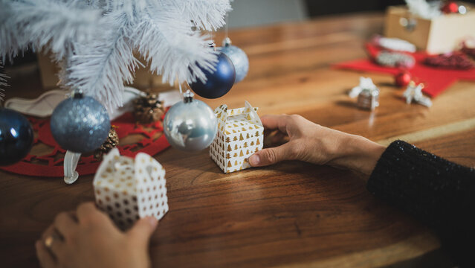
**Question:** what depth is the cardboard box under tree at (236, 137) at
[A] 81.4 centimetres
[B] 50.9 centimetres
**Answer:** [B] 50.9 centimetres

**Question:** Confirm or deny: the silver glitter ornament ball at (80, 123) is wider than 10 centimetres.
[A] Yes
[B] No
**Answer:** [B] No

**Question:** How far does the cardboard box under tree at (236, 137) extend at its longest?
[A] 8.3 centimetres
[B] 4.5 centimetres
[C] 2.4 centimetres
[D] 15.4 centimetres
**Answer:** [A] 8.3 centimetres

